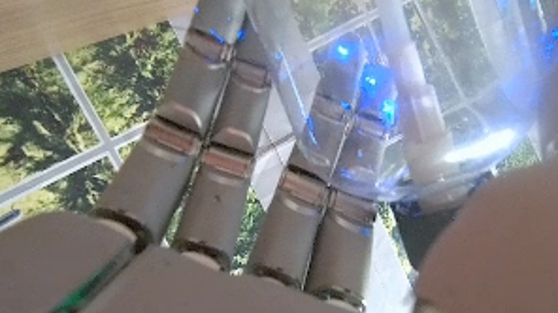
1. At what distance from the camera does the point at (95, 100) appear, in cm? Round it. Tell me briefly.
From where the picture was taken, the point at (95, 100) is about 43 cm away.
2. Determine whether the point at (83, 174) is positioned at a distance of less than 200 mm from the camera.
no
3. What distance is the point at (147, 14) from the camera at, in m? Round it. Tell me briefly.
Looking through the camera, the point at (147, 14) is about 0.42 m away.
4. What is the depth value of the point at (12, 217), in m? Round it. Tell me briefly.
Looking through the camera, the point at (12, 217) is about 0.38 m away.
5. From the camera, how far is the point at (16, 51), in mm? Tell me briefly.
Seen from the camera, the point at (16, 51) lies at a depth of 360 mm.
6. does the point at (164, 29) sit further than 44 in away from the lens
no
